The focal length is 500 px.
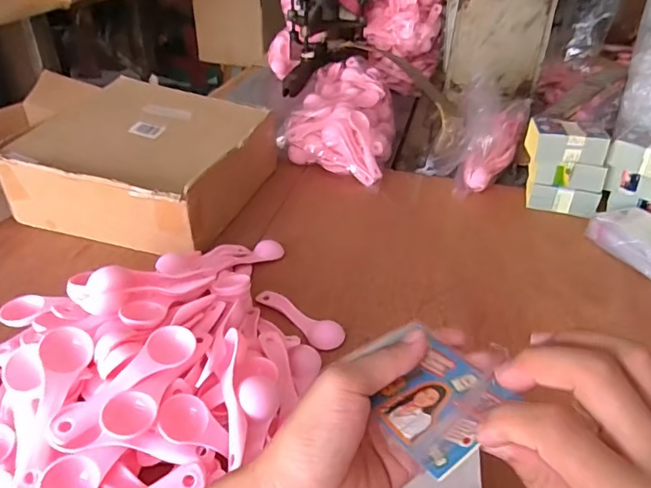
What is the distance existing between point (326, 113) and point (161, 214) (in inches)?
13.61

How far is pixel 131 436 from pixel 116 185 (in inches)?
12.78

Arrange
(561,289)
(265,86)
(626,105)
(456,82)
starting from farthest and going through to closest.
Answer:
(265,86) > (456,82) > (626,105) > (561,289)

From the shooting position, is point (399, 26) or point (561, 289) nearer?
point (561, 289)

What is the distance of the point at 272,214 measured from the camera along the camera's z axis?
72.8cm

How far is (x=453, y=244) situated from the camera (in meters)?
0.67

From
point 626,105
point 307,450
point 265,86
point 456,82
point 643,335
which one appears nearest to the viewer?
point 307,450

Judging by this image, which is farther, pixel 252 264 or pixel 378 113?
pixel 378 113

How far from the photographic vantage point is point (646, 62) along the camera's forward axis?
27.25 inches

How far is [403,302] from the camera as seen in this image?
0.57m

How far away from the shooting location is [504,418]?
0.22 m

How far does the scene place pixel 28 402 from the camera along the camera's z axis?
0.38 meters

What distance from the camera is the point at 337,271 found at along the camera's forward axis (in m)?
0.61

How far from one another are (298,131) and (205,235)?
10.73 inches

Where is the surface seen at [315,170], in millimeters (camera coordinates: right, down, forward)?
(-15, -123, 840)

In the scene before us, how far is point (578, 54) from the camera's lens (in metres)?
1.05

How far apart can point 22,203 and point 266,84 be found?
71.0 cm

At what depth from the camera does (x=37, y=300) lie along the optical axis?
19.79 inches

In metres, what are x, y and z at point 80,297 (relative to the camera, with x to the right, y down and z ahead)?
(-0.213, 0.047, 0.451)

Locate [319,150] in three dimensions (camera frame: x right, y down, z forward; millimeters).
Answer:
(-10, -150, 815)

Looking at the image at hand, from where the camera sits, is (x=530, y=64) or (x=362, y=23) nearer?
(x=530, y=64)

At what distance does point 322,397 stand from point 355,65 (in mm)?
869

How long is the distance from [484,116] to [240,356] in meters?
0.52
